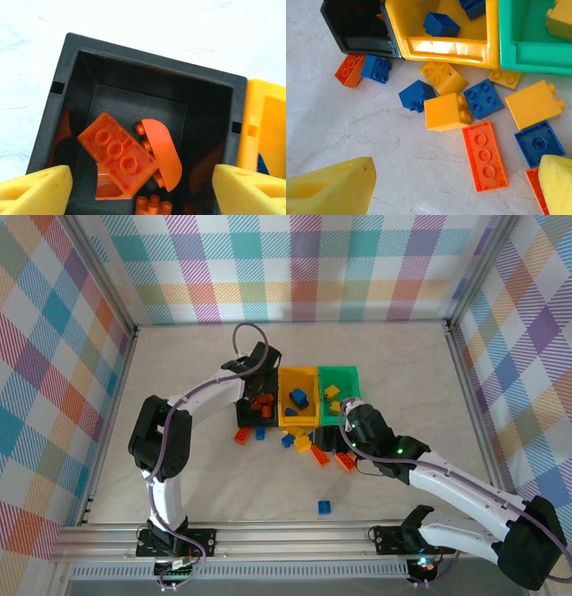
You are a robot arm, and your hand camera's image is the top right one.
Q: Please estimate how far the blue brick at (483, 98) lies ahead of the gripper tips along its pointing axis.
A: About 12.0 cm
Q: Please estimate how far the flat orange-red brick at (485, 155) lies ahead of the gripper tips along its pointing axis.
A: About 9.0 cm
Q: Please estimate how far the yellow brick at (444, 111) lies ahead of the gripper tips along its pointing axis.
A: About 11.4 cm
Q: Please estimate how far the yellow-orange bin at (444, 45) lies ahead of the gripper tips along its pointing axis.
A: About 14.9 cm
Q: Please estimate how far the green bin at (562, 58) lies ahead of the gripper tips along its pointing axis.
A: About 9.8 cm
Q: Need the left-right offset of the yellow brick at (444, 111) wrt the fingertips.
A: 1.0 cm to the left
